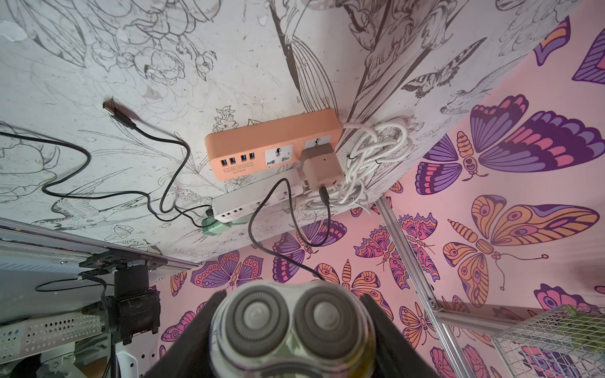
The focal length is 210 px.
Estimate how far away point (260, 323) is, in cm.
6.5
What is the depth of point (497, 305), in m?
0.502
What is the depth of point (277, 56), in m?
0.182
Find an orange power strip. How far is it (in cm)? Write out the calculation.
Location: (246, 150)
Edge pixels: (208, 159), (342, 128)
Span in the image = sqrt((342 - 208)^2 + (159 - 128)^2) = 138 px
Real span ≈ 15.4 cm
Depth = focal length * real span / span in the image = 210 * 15.4 / 138 = 23.4 cm
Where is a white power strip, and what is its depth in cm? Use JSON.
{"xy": [234, 205], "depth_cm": 35.8}
